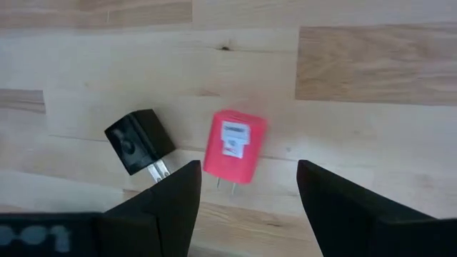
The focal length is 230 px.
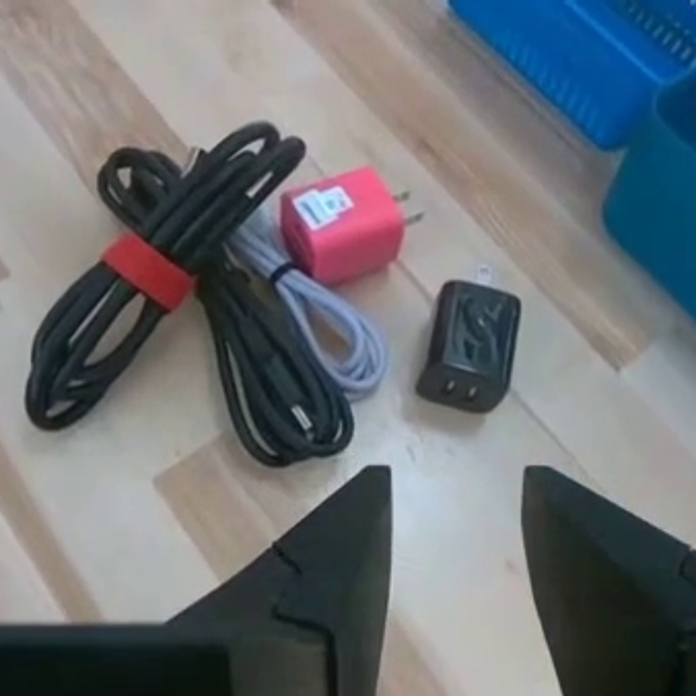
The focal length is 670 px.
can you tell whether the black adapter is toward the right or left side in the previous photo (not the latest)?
Left
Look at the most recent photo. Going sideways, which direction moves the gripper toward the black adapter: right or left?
Right
